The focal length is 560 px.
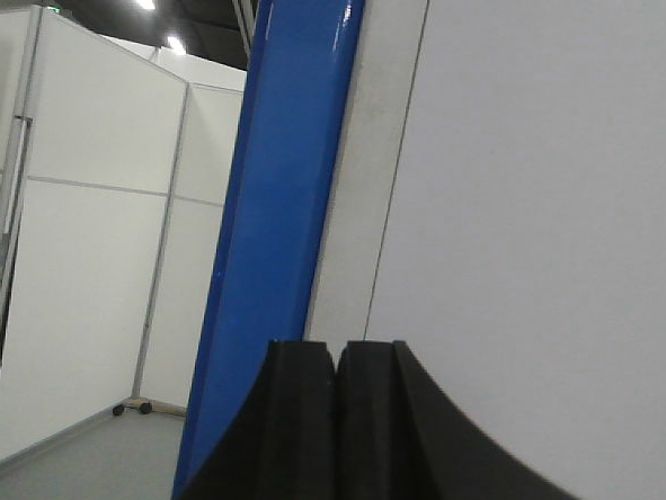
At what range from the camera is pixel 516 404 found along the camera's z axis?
1.073ft

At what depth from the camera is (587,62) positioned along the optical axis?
31.3 cm

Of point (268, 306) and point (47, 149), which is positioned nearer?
point (268, 306)

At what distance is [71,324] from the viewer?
228.2cm

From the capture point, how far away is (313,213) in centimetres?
32.3

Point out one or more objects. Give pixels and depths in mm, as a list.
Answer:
- glossy bright-blue upright strip (277,207): 323 mm
- white panel (539,207): 321 mm

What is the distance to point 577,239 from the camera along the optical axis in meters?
0.320

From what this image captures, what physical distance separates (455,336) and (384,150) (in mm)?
117

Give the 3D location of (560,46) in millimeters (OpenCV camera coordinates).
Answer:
(129, -116, 314)

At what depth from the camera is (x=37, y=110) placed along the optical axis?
6.341 ft

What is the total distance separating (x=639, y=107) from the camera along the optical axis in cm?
31.2

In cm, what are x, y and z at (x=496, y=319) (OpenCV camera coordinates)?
(9.6, 4.0, 32.6)

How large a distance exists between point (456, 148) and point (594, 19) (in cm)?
10.5

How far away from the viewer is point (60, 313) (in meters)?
2.216

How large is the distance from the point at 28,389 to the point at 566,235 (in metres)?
2.279

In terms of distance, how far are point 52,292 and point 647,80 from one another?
223.9 cm

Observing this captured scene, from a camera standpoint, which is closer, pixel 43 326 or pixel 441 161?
pixel 441 161

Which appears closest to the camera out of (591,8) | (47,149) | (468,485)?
(468,485)
